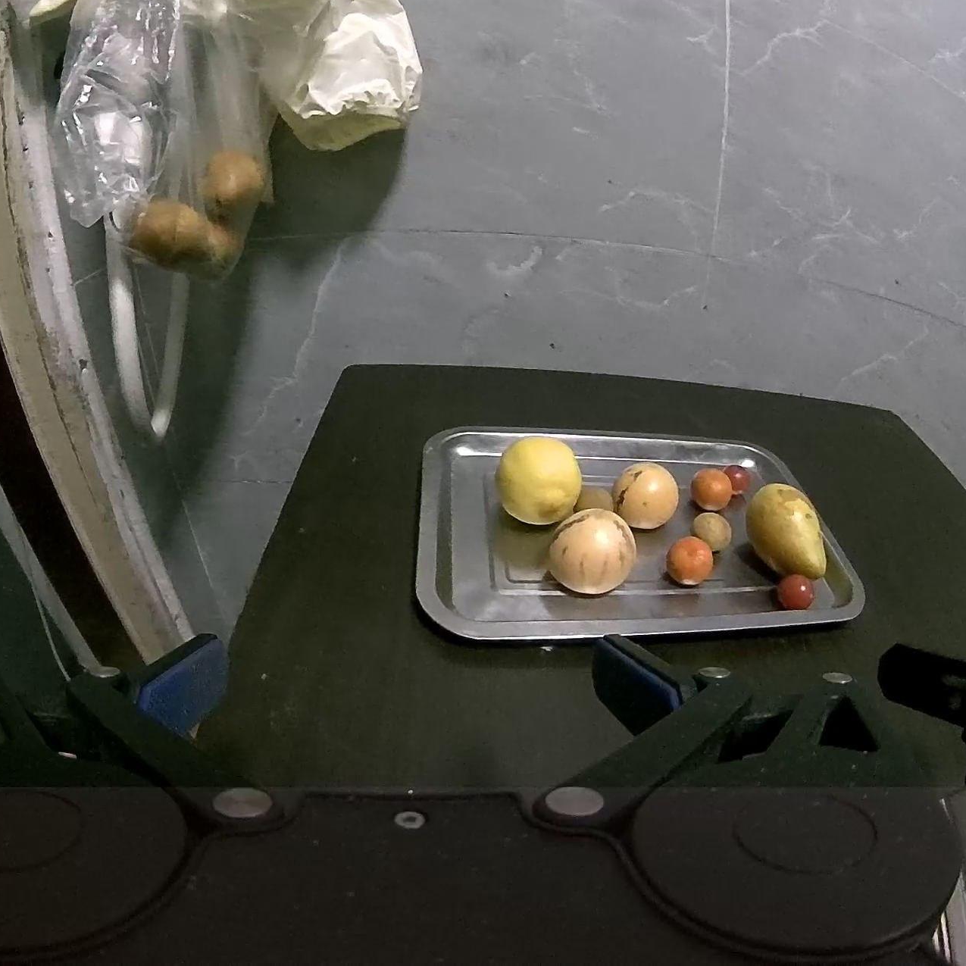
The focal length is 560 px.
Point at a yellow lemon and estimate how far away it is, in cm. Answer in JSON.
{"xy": [538, 479], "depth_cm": 32.4}
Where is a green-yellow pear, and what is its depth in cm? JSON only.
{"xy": [786, 529], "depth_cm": 28.4}
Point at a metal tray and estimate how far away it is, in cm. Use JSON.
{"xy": [449, 588], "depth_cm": 30.6}
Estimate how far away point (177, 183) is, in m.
0.337
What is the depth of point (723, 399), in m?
0.504
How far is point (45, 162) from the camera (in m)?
0.364
